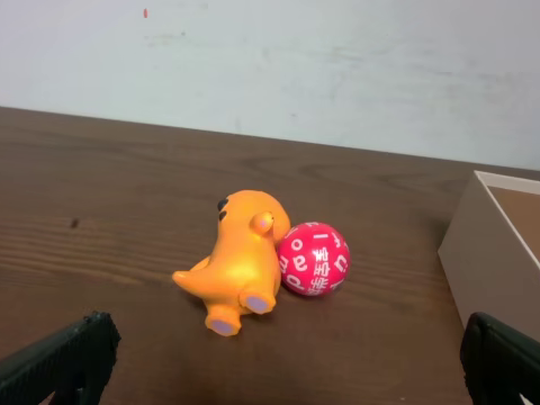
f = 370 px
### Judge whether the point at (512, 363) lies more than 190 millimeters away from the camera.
Nope

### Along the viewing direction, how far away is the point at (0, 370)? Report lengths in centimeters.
Approximately 6.6 centimeters

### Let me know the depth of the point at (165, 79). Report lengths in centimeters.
Approximately 57.2 centimeters

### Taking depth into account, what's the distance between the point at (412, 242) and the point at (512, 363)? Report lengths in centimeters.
Approximately 35.2 centimeters

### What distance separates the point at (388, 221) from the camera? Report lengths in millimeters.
Approximately 439 millimeters

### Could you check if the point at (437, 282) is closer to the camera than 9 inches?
Nope

